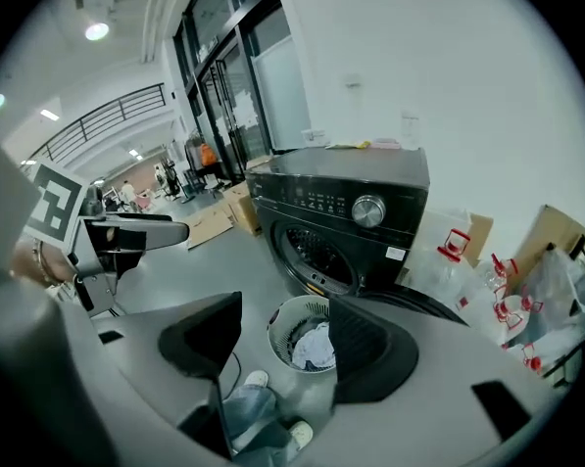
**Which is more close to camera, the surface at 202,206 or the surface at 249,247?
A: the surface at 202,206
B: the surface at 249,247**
B

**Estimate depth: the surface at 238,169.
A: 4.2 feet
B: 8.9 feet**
B

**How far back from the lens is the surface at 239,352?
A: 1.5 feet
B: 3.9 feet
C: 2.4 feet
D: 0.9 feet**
C

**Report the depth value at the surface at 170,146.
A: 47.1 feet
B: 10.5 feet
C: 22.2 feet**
B

